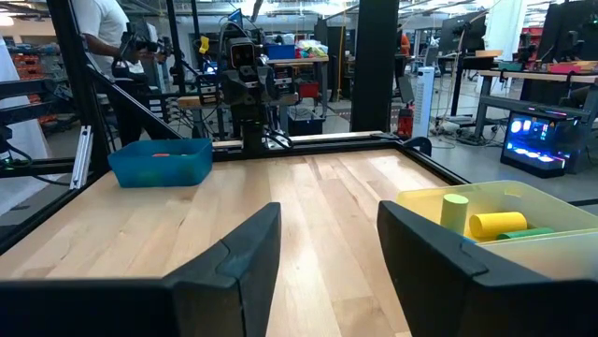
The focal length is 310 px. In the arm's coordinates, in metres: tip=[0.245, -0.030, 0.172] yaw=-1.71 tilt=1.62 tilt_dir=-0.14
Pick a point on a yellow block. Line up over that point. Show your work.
Yellow block: pixel (492, 224)
Going straight down, the gripper lands: below the picture
Error right in the picture ≈ 0.241 m
Error up in the picture ≈ 0.260 m
Picture right, in the arm's axes = (cos(yaw), sin(yaw)) = (cos(-1.71), sin(-1.71)) = (-0.139, -0.990)
Picture up, in the arm's axes = (-sin(yaw), cos(yaw)) = (0.990, -0.139)
Move = error right × picture right + error up × picture up = 0.241 × (-0.139, -0.990) + 0.260 × (0.990, -0.139) = (0.224, -0.275) m
New position = tip + move = (0.245, -0.030) + (0.224, -0.275) = (0.469, -0.305) m
Length of the move = √(0.224² + (-0.275)²) = 0.355 m
Lined up to begin with (within 0.02 m)? 0.355 ≥ 0.02, so no
